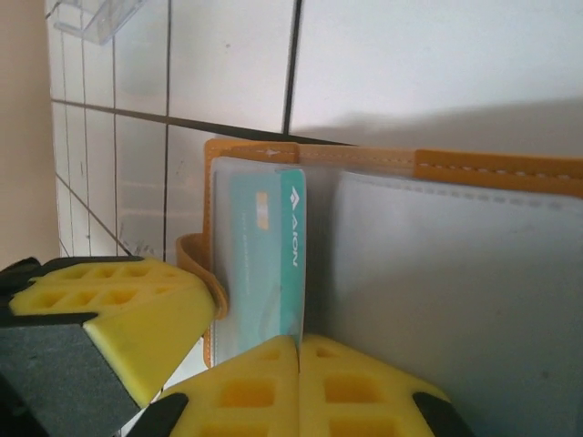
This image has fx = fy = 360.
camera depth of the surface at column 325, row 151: 3.9 inches
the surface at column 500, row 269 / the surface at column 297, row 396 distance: 1.6 inches
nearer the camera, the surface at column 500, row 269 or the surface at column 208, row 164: The surface at column 500, row 269
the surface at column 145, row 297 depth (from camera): 4.7 inches
